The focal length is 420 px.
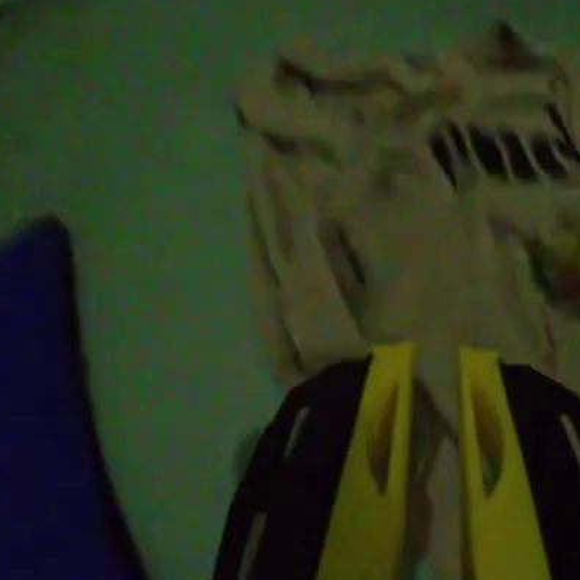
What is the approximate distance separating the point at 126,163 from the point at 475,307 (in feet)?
1.090

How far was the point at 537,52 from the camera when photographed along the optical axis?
47.8 cm

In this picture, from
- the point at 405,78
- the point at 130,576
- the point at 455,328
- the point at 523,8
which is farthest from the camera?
the point at 523,8

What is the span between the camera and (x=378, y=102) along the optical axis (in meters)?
0.406

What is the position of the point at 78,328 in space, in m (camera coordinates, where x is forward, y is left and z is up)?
(0.298, 0.157, -0.021)

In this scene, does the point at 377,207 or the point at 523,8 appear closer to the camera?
the point at 377,207

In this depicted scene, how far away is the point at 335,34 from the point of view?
484 mm

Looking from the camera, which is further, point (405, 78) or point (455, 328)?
point (405, 78)

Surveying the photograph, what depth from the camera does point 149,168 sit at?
373mm

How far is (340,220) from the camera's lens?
323mm

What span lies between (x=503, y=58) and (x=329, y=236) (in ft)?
1.246

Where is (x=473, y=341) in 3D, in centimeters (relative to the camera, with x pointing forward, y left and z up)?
(27.7, -13.0, -3.5)

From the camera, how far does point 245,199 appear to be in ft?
1.105

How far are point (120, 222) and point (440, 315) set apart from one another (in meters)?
0.267

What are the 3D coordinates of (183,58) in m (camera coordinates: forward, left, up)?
(0.476, 0.143, 0.274)

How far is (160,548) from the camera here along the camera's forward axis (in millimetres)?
218

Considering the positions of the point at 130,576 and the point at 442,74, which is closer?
the point at 130,576

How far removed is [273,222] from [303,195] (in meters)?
0.034

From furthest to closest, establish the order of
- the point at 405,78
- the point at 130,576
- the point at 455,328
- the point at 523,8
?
the point at 523,8, the point at 405,78, the point at 455,328, the point at 130,576

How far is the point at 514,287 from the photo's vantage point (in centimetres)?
30.0

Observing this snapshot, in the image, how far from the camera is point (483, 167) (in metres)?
0.363

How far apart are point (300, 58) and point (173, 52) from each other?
0.535 feet

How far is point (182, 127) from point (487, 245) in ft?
0.992
